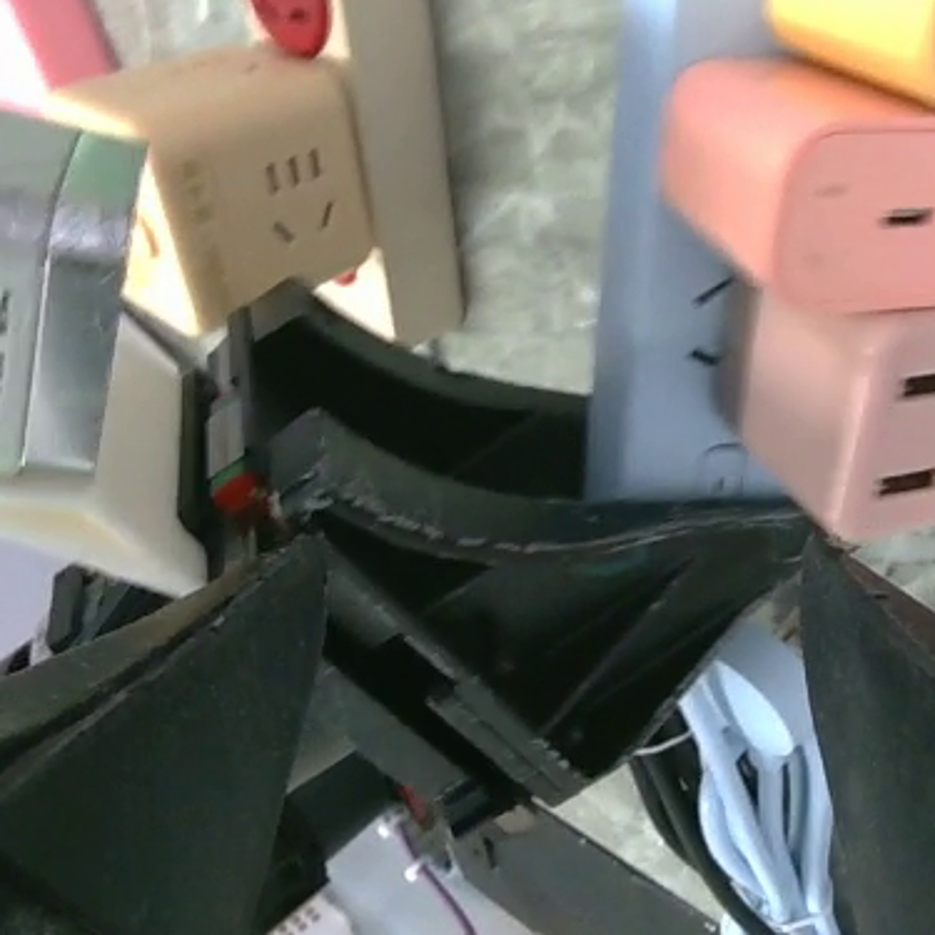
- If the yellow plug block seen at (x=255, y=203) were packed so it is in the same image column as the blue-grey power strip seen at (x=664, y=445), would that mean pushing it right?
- yes
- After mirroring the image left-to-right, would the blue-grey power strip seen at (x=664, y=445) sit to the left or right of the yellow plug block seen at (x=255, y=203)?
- left
